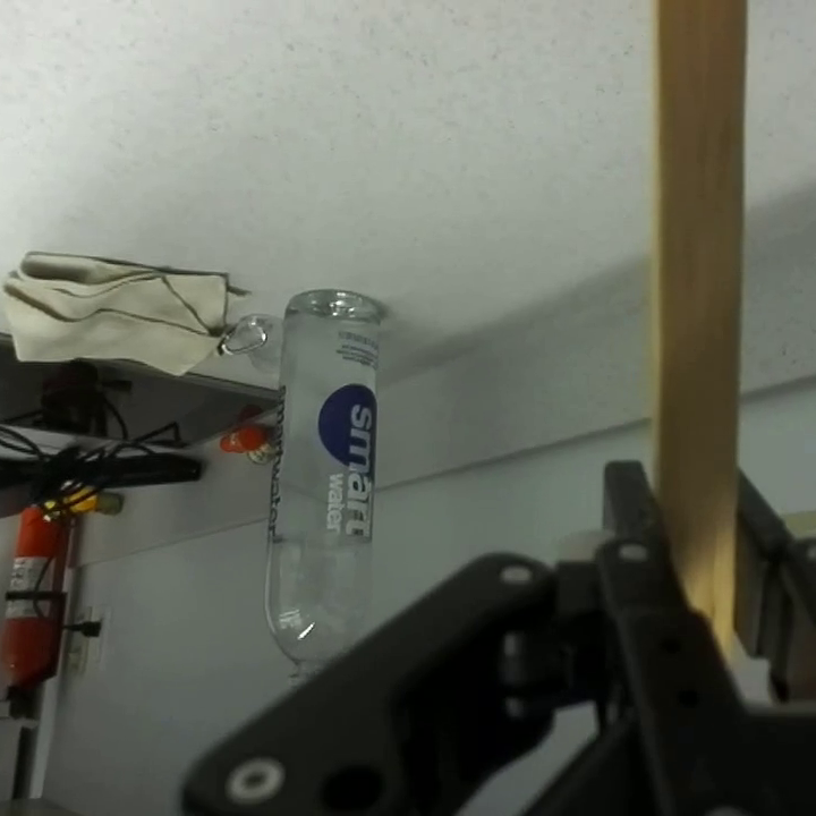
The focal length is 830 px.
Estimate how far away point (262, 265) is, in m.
0.582
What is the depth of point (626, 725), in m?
0.091
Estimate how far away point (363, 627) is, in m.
0.581
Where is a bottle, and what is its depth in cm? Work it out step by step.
Position in the image: (320, 502)
Opposite edges: (272, 483), (373, 487)
Apparent span = √((373 − 272)² + (487 − 483)²) = 101 px
Actual span ≈ 6.9 cm
Depth = focal length × actual span / apparent span = 830 × 6.9 / 101 = 56.7 cm
